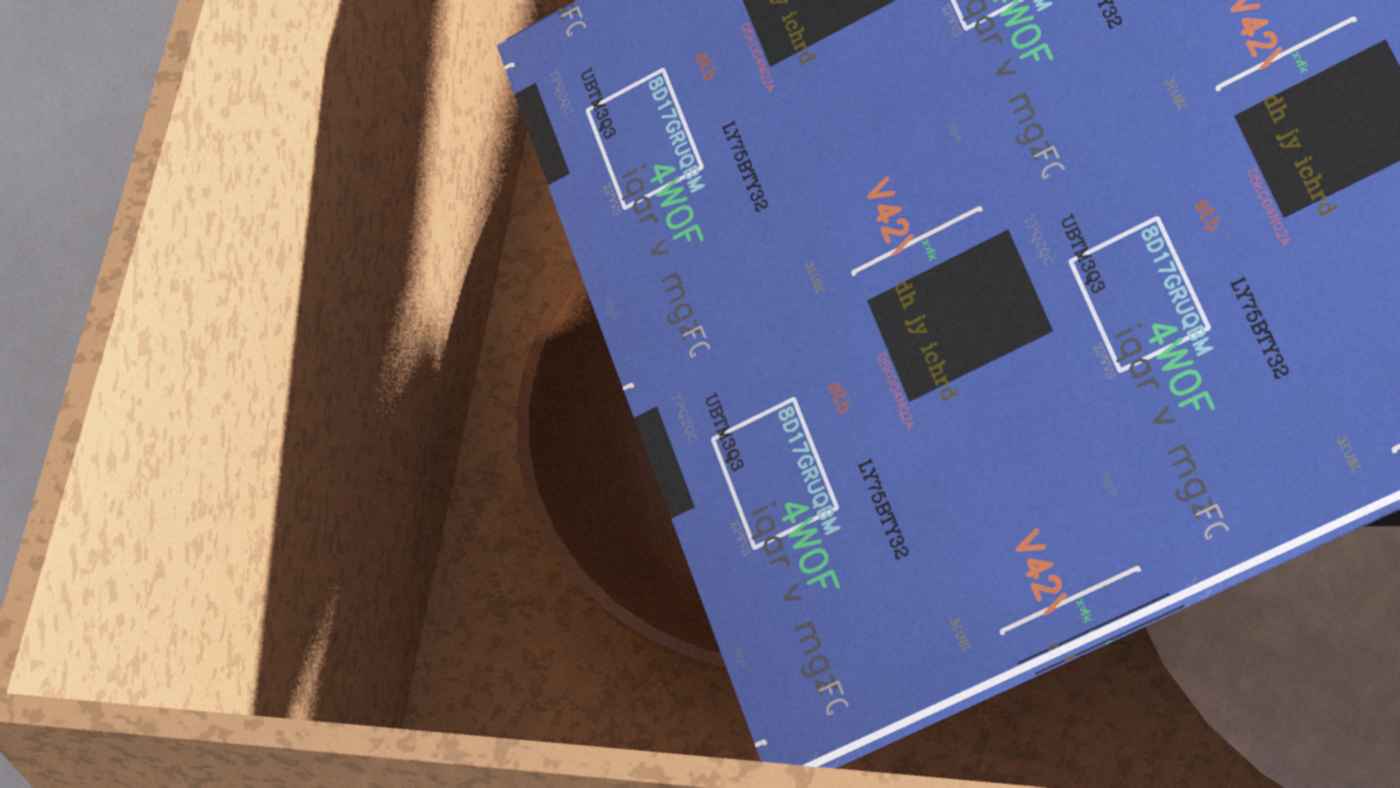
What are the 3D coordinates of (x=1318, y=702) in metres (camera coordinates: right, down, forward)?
(0.142, 0.071, 0.627)

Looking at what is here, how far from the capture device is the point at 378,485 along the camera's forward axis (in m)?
0.636

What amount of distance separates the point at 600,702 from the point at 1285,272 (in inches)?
9.60

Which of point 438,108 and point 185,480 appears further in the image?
point 438,108

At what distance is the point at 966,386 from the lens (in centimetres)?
49.8

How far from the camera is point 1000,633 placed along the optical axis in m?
0.484

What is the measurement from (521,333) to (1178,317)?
0.268m

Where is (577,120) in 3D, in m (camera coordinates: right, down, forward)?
(-0.024, -0.054, 0.543)

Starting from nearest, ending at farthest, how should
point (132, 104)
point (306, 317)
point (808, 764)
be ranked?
1. point (808, 764)
2. point (306, 317)
3. point (132, 104)

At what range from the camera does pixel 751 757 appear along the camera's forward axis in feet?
2.144

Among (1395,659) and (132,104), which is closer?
(1395,659)

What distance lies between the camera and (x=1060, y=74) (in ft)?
1.661

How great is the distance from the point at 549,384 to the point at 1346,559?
0.643ft

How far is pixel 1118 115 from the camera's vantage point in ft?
1.641

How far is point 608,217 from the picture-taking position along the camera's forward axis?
0.535 metres

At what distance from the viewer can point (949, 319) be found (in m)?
0.503

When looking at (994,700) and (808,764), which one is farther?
(994,700)

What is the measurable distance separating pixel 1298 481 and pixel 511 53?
18.3 cm

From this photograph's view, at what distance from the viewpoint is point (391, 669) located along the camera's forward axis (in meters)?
0.657

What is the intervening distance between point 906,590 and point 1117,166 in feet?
0.282

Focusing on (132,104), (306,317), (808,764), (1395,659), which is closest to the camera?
(808,764)

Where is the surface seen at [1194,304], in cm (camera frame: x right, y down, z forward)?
(8.8, -1.6, 48.6)

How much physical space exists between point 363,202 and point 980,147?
0.535 ft
